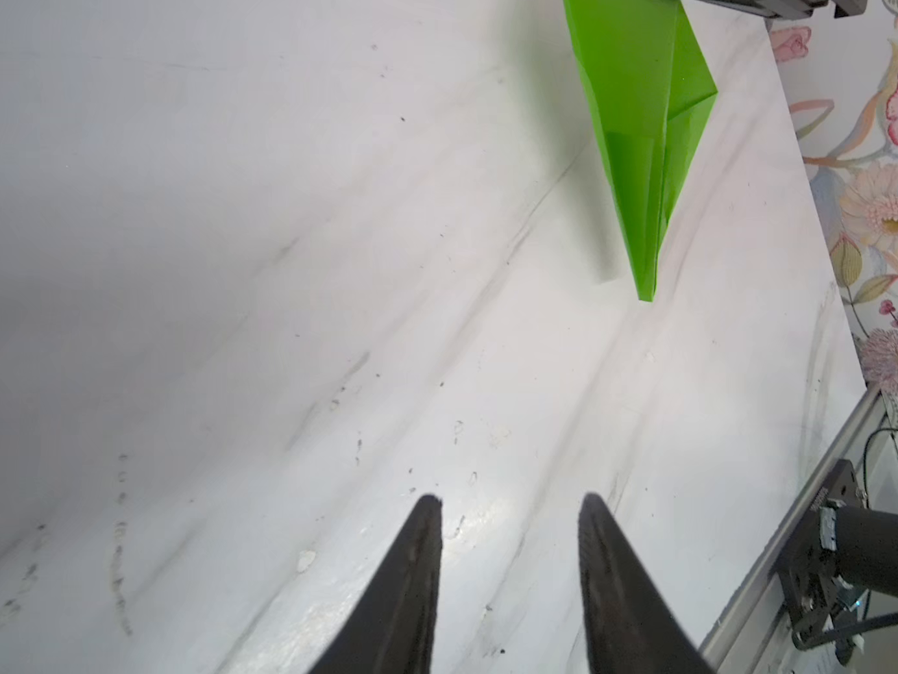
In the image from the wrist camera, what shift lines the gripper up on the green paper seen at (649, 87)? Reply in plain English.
You'd go 84 mm right and 65 mm up.
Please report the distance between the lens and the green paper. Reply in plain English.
Its depth is about 255 mm.
